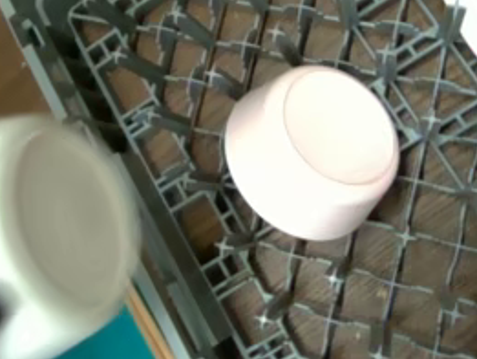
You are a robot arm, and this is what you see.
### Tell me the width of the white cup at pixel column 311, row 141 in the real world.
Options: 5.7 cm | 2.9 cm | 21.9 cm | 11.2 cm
11.2 cm

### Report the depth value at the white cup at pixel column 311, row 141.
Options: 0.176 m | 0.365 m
0.365 m

